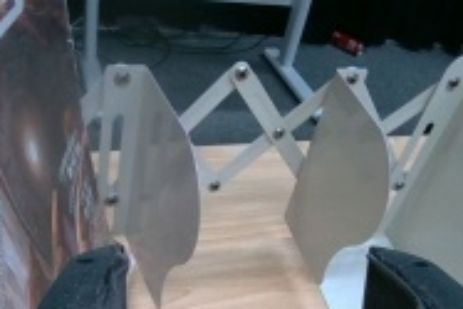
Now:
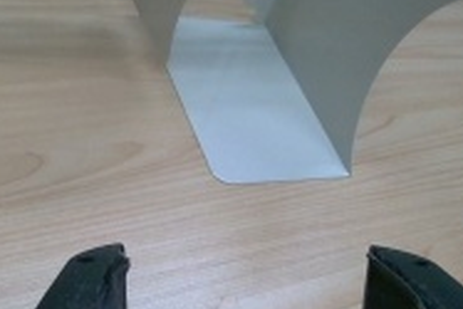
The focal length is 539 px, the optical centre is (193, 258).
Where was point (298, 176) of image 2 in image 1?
out of view
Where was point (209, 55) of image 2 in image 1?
[345, 265]
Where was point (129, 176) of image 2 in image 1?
out of view
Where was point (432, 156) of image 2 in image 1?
out of view
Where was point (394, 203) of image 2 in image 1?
out of view
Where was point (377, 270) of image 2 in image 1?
on the gripper
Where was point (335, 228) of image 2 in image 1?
out of view
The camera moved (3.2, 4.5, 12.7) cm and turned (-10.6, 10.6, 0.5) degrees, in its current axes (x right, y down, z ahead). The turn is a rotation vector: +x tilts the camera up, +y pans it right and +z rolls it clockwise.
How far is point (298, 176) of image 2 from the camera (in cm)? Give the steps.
In image 1: out of view, so can't triangulate
Estimated depth ~ 29.1 cm
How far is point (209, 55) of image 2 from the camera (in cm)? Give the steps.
In image 1: (345, 265)
Lens distortion: small
Corrected for the turn = (345, 265) rotated by (10.6, -10.6, -0.5) degrees = (242, 165)
Shift in y = 165 - 55 = 110 px
Pixels from centre = 165 - 258 = -93 px
Depth = (focal length * move down - pixels from centre * move ahead) / shift = (539 * 4.5 - (-93) * 12.7) / 110 = (2425.5 - (-1181.1)) / 110 = 3606.6 / 110 = 32.8 cm
